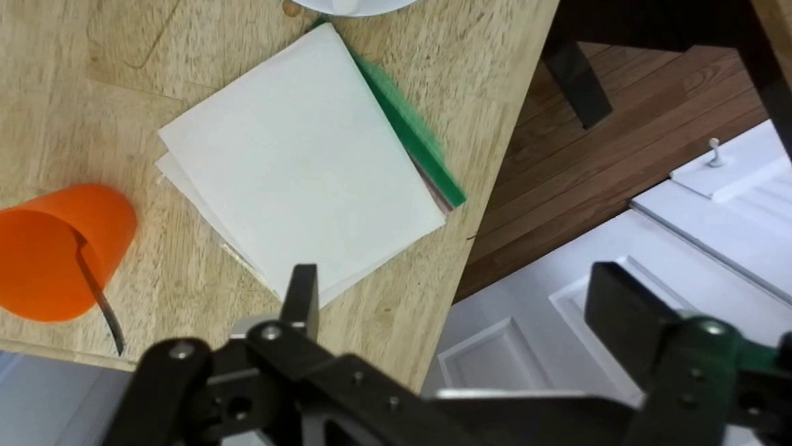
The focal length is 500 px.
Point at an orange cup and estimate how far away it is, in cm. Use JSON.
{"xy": [55, 250], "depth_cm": 30.9}
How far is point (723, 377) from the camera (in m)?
0.091
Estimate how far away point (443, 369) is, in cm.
130.8
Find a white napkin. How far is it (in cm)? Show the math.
Pixel: (307, 157)
Edges: (235, 80), (362, 278)
Size in pixels = √((362 − 235)² + (278 − 80)²) = 235 px
Physical size ≈ 17.5 cm
Depth = focal length × physical size / size in pixels = 500 × 17.5 / 235 = 37.2 cm
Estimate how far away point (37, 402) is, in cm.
65.2
